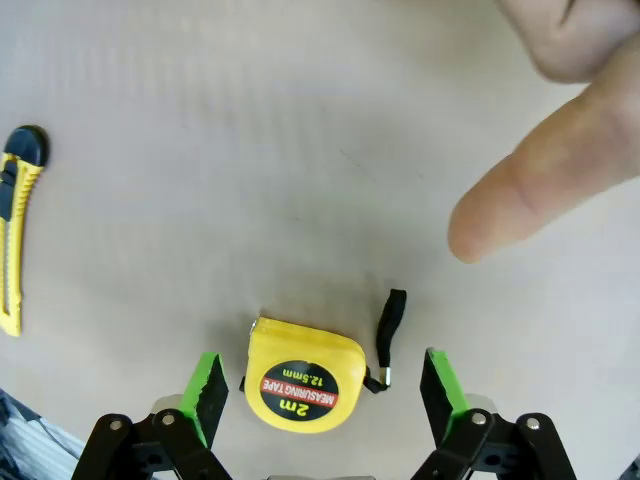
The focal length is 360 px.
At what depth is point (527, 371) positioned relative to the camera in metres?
0.194

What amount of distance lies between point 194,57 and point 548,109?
18.0 centimetres

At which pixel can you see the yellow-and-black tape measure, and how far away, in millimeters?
(303, 376), 169 millimeters

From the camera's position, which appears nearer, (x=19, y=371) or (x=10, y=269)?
(x=10, y=269)

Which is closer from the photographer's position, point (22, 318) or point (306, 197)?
point (306, 197)

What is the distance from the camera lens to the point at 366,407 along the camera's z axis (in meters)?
0.198

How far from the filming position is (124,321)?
0.185m

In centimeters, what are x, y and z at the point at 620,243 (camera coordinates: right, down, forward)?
(18.7, -0.3, 17.2)

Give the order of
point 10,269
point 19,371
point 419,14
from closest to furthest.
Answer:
point 419,14 → point 10,269 → point 19,371

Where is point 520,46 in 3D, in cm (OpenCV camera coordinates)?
(10.2, -10.3, 14.5)

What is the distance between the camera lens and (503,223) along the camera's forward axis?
0.086 m

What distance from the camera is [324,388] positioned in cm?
17.0

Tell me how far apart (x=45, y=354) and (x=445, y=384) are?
251 millimetres

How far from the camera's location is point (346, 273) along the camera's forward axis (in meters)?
0.176

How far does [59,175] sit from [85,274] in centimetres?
5.9

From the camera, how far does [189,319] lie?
184mm

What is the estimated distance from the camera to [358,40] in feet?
0.484

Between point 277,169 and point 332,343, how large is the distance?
87 millimetres
